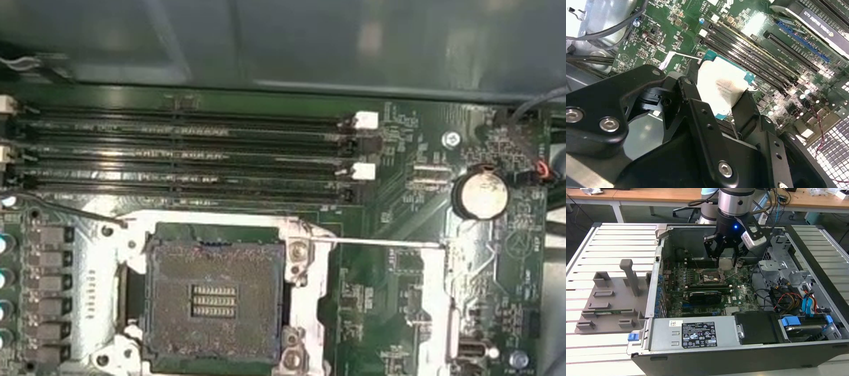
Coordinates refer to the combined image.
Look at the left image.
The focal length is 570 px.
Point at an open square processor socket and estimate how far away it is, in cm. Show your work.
Position in the image: (211, 303)
Endpoints: (118, 295), (316, 305)
Size in pixels = sqrt((316 - 118)**2 + (305 - 295)**2) = 198 px
Physical size ~ 8.5 cm
Depth = focal length * physical size / size in pixels = 570 * 8.5 / 198 = 24.5 cm
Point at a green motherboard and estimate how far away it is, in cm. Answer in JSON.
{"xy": [417, 181], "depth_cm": 24.8}
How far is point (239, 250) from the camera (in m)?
0.24
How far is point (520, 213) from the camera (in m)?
0.25
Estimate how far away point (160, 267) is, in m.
0.24
